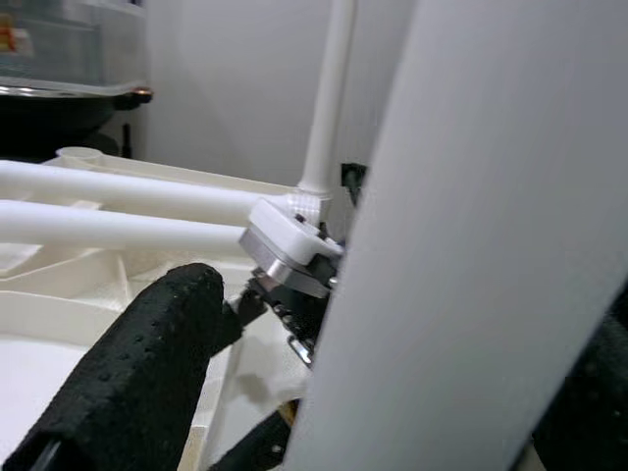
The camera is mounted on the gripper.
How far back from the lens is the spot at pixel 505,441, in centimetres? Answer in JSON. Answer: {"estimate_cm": 6.3}
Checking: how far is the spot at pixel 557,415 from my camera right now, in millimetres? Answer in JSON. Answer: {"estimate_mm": 67}
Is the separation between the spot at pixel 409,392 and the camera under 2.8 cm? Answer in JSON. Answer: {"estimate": false}
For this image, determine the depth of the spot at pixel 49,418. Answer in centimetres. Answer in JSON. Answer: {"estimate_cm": 5.5}
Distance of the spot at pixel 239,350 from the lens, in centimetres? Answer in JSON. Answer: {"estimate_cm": 30.3}
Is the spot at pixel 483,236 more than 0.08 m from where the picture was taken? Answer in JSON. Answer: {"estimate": false}
